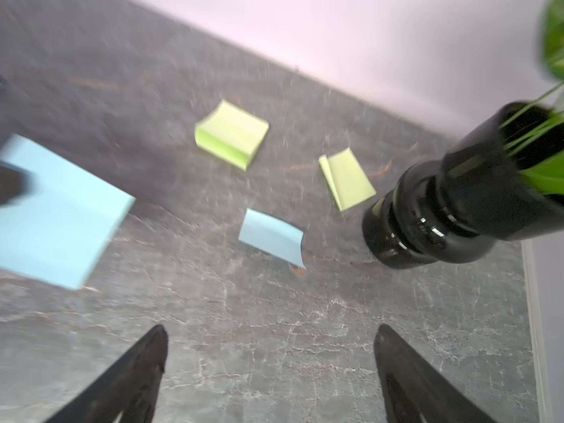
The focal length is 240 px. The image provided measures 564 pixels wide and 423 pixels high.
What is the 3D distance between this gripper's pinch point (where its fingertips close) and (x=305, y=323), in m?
0.190

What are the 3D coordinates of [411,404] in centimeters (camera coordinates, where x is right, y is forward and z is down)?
(4.2, 8.1, 5.9)

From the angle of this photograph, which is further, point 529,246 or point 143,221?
point 529,246

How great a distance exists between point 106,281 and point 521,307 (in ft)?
1.695

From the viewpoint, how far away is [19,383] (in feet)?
0.655

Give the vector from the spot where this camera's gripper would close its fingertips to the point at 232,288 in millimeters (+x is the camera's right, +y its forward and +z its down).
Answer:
(-51, 171, 32)

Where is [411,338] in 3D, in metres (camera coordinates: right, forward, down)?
(0.151, 0.291, 0.139)

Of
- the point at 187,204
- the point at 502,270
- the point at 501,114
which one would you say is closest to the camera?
the point at 501,114

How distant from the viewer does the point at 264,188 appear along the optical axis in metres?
0.323

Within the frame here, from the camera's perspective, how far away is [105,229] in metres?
0.169

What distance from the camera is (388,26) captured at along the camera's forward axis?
1.089 feet

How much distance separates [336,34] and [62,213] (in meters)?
0.397

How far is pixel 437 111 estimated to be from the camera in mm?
395

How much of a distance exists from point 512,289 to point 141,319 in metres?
0.471

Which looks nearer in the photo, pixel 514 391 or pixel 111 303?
pixel 111 303

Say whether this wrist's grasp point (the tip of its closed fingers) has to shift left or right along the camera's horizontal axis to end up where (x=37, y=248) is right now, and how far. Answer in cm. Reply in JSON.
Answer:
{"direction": "left", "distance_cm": 15.8}

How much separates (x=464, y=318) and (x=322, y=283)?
0.613ft

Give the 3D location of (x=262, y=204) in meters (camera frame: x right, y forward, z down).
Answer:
(-0.026, 0.313, -0.008)

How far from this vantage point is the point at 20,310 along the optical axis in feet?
0.713

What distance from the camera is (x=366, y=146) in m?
0.390

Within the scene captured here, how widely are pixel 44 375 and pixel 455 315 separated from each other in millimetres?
447

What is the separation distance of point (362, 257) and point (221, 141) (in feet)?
0.760

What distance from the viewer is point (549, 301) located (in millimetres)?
352

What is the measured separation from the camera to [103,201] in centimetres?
17.6

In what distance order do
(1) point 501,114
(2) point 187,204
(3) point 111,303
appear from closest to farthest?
1. (1) point 501,114
2. (3) point 111,303
3. (2) point 187,204

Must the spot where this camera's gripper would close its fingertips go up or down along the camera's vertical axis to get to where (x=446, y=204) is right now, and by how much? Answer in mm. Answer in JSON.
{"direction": "up", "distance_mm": 55}

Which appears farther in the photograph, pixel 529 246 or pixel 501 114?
pixel 529 246
